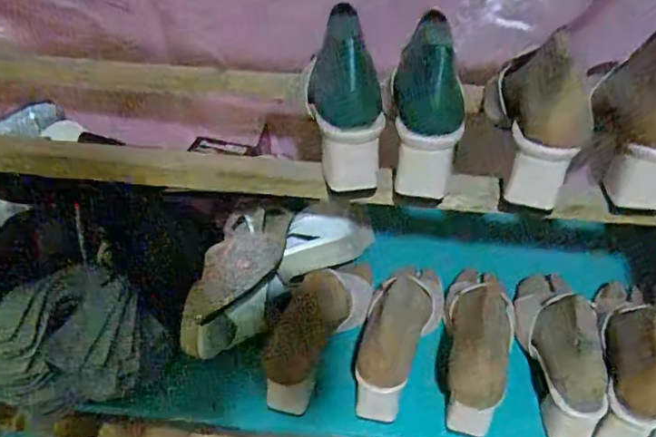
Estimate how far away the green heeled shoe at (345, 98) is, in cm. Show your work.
Edges: (333, 7), (357, 192)
Physical size across the line of sight ≈ 16.7 cm
Size in pixels = √((357 − 333)² + (192 − 7)²) = 187 px
Focal length ≈ 550 px
Depth = focal length × physical size / size in pixels = 550 × 16.7 / 187 = 49.1 cm
